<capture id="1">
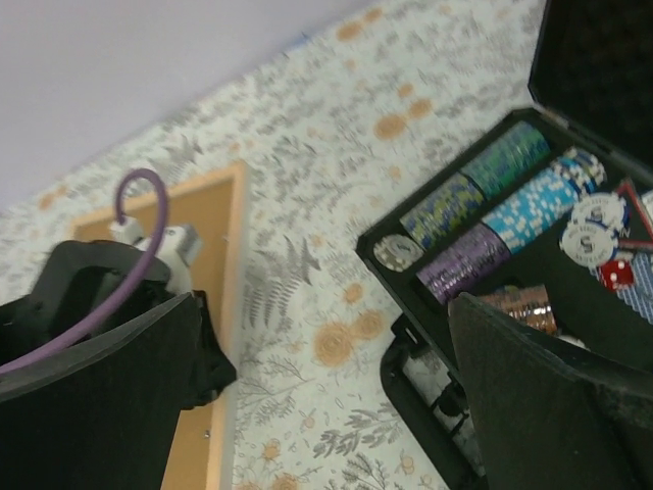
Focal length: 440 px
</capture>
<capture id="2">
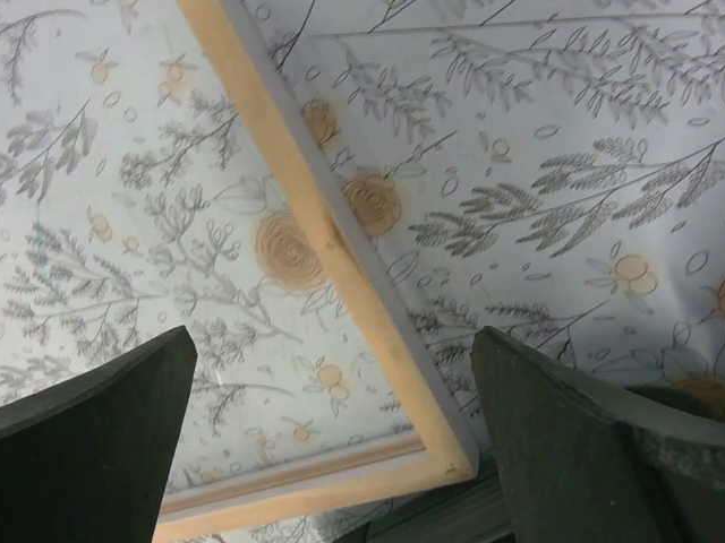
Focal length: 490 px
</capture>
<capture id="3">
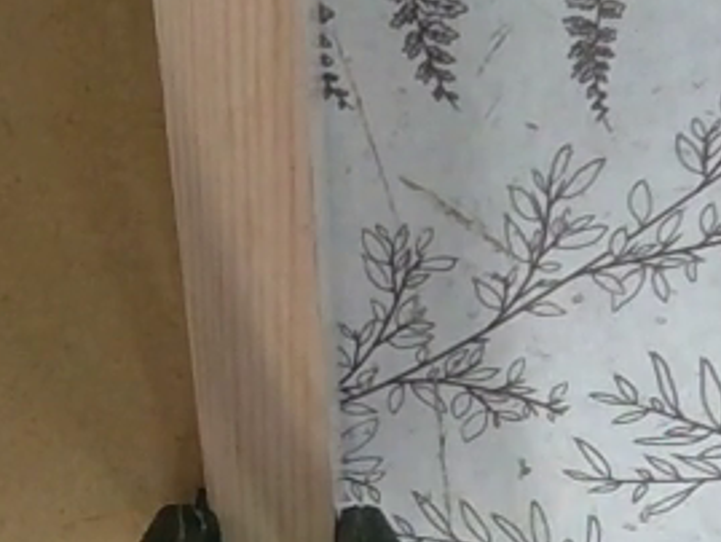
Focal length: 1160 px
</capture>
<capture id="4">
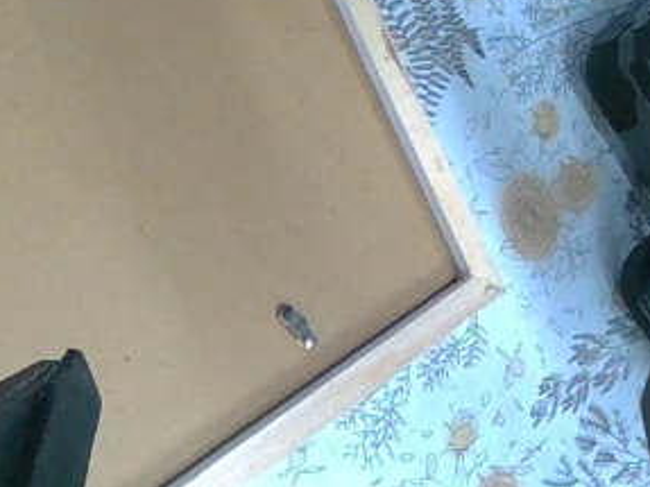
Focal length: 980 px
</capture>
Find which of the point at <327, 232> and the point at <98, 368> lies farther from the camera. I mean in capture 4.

the point at <327, 232>

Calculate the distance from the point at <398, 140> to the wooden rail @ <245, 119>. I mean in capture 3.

0.7 inches

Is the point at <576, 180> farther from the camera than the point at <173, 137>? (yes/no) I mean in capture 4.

yes

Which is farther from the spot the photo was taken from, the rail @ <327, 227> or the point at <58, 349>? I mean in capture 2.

the point at <58, 349>

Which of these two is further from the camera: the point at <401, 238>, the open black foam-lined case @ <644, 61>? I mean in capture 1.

the point at <401, 238>

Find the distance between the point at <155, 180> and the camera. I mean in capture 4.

15.2 inches

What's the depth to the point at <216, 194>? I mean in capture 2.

8.8 inches

